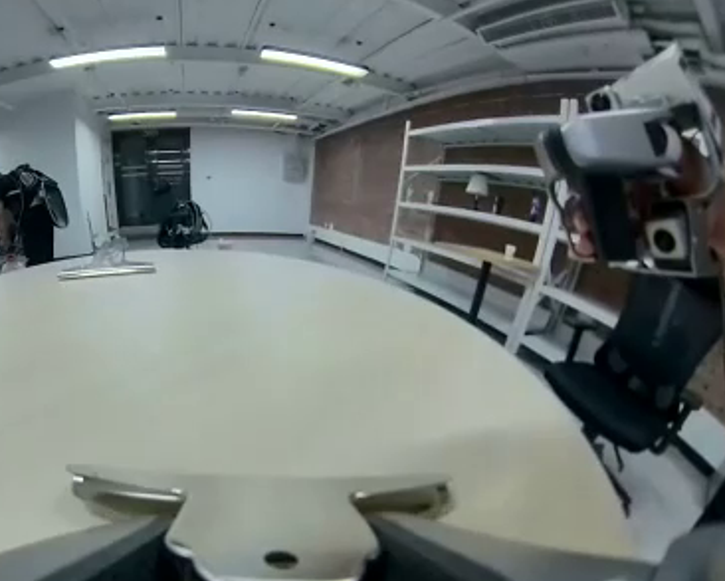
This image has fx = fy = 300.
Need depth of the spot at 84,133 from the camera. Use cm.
around 341.1 cm
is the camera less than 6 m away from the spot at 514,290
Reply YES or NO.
YES
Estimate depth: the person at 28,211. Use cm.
around 154.4 cm
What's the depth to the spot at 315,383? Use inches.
around 8.5 in
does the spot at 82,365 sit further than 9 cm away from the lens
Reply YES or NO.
YES
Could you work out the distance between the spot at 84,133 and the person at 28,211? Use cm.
around 310.8 cm
